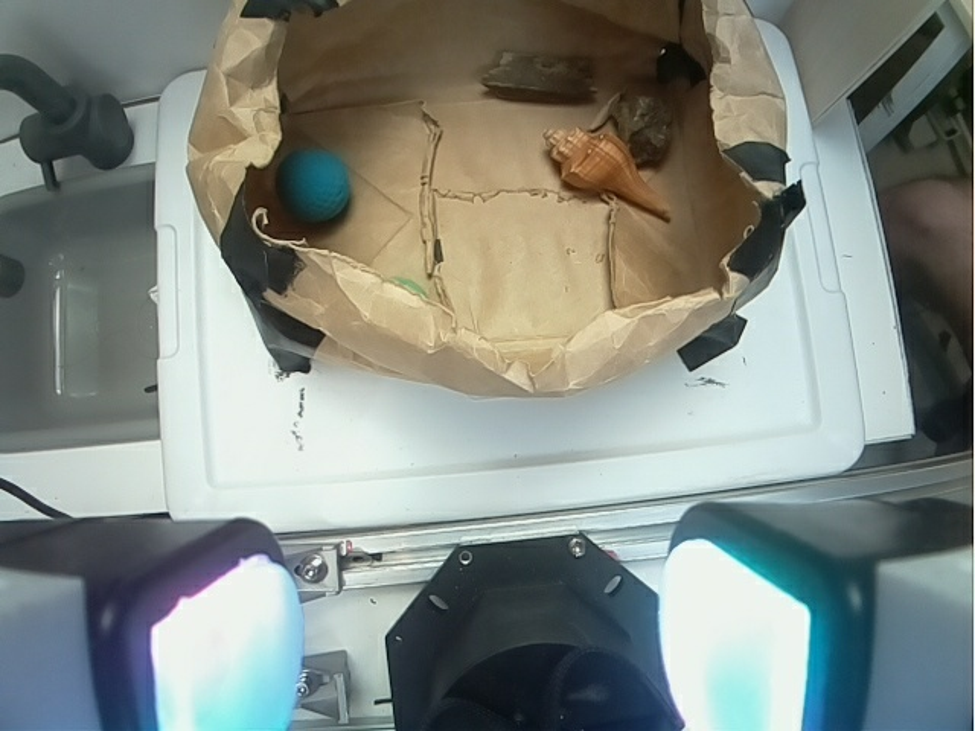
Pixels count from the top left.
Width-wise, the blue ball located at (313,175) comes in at 3.9 centimeters.
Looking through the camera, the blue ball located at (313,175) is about 27.3 centimeters away.
